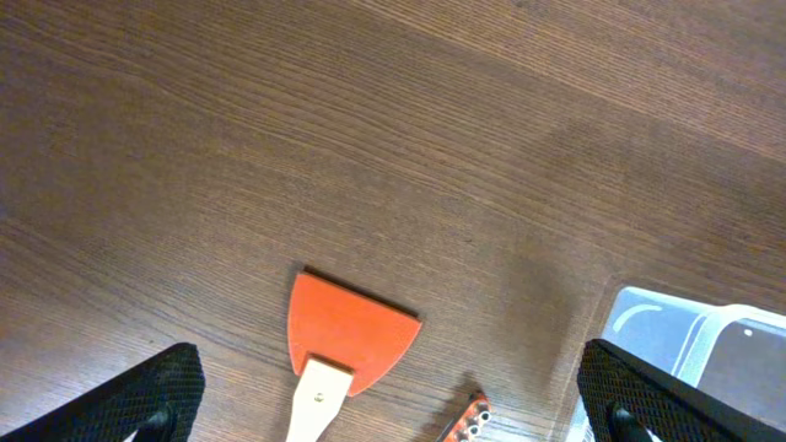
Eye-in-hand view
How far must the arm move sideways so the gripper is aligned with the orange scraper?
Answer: Left 30 mm.
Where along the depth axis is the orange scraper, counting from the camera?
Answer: 292 mm.
